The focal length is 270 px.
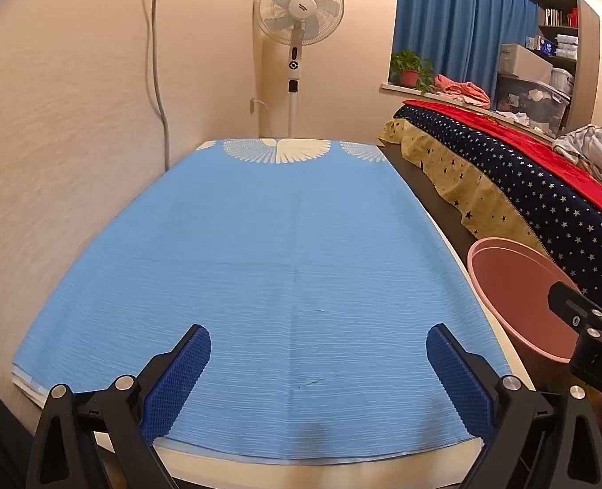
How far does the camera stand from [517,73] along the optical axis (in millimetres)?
1448

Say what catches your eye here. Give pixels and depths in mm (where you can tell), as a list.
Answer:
- blue tablecloth [266,271]: 279 mm
- pink bin [513,289]: 372 mm
- standing fan [297,15]

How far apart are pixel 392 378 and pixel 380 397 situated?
0.74 inches

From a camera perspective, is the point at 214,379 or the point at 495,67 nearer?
the point at 214,379

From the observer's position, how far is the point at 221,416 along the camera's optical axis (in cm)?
15.4

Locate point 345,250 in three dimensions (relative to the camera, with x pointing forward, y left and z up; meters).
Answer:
(0.313, -0.052, -0.007)

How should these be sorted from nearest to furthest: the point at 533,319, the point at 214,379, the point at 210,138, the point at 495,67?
the point at 214,379
the point at 533,319
the point at 210,138
the point at 495,67

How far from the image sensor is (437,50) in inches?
67.28

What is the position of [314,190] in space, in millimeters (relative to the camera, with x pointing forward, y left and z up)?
(445, -22, 89)

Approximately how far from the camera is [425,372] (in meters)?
0.184

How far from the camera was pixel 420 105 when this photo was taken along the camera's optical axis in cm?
96.4

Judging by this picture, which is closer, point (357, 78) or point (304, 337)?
point (304, 337)

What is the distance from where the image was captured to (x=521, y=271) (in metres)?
0.358

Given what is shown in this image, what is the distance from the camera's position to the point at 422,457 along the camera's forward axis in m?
0.128

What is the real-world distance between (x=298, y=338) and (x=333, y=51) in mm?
1657

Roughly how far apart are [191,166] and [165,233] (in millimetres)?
232

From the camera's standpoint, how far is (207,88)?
638 mm

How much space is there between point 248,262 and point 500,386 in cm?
26.2
